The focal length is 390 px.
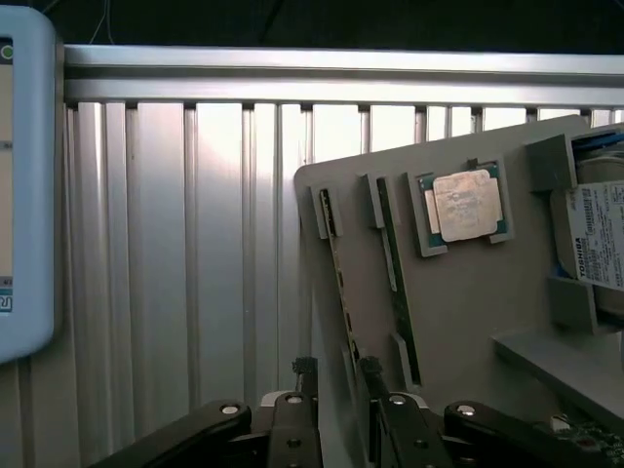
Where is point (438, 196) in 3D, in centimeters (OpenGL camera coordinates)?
(8.3, 2.8, -24.9)

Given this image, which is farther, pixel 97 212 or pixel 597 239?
pixel 97 212

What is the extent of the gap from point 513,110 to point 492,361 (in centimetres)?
17.8

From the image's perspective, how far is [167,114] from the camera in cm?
26.2

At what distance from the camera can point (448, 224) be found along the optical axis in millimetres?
251

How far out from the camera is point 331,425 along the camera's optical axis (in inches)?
10.88

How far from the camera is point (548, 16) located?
3.564ft

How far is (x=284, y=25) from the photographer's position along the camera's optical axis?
3.444 ft

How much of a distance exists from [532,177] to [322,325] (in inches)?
6.99

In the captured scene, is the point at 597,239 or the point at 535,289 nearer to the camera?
the point at 597,239

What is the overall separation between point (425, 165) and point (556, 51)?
1.152 meters

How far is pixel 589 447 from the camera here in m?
0.214

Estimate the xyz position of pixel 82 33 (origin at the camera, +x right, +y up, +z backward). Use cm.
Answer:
(-63.0, 56.6, -104.6)

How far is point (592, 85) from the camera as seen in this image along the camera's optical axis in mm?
271

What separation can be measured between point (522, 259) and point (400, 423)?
0.718 feet

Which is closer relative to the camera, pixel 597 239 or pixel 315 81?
pixel 597 239

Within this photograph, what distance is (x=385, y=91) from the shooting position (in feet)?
0.871

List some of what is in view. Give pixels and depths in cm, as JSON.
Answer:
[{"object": "square silver processor chip", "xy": [467, 204], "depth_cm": 25.0}, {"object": "silver hard drive", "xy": [597, 235], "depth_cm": 22.1}, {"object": "ribbed silver aluminium table", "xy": [196, 274], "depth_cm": 26.8}, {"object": "flat grey plastic holder", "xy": [468, 323], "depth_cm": 26.8}, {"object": "ram", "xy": [340, 283], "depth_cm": 25.2}]
